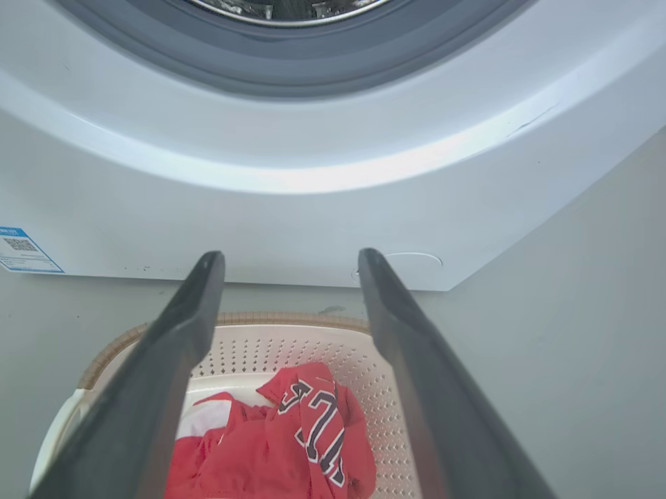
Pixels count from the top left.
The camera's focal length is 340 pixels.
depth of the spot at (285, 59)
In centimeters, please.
21.8
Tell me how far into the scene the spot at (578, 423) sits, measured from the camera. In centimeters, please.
50.5
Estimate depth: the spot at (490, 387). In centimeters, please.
50.2
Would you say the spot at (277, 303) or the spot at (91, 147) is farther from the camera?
spot at (277, 303)
